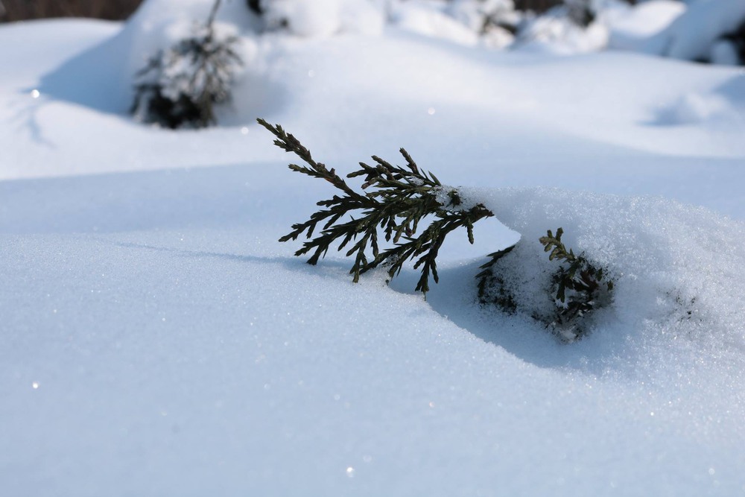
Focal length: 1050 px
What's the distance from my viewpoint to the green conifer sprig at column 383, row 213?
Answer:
21.9 in
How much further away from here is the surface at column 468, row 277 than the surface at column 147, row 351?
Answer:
5.1 in
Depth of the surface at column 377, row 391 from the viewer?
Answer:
17.7 in
